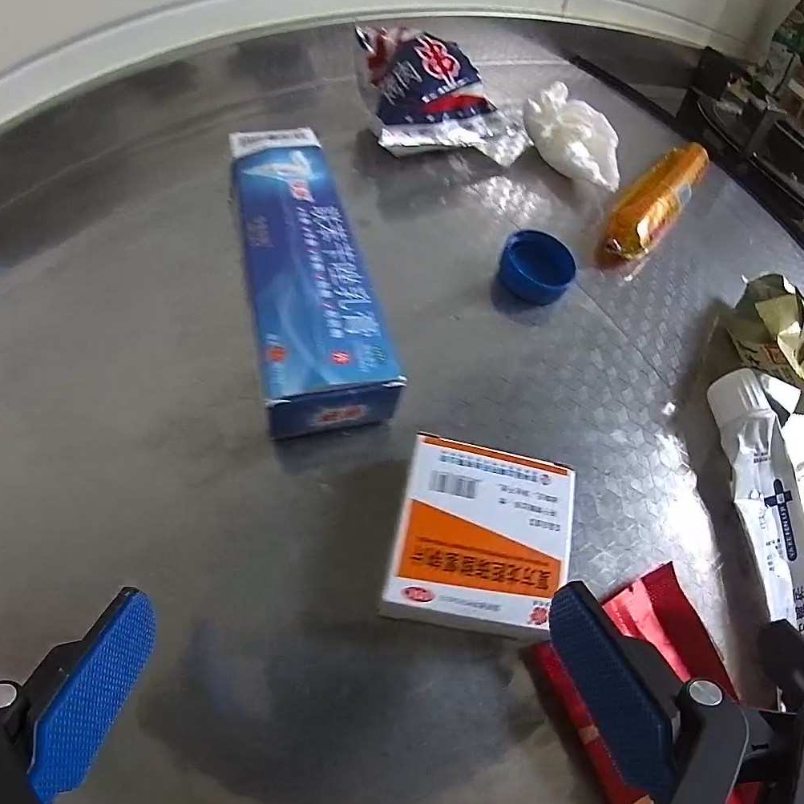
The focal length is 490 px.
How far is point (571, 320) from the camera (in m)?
0.18
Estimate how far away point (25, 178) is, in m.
0.21
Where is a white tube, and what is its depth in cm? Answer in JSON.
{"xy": [773, 498], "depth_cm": 14.2}
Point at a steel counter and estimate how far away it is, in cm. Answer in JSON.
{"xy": [75, 422], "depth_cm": 16.1}
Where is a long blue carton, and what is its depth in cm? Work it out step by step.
Location: (312, 277)
Endpoints: (245, 289), (367, 268)
Span in the image = √((367 − 245)² + (289 − 268)²) = 124 px
Actual span ≈ 4.1 cm
Depth = focal length × actual span / span in the image = 490 × 4.1 / 124 = 16.2 cm
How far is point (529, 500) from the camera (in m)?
0.13
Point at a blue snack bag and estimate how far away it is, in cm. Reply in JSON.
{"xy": [428, 89], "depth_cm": 19.2}
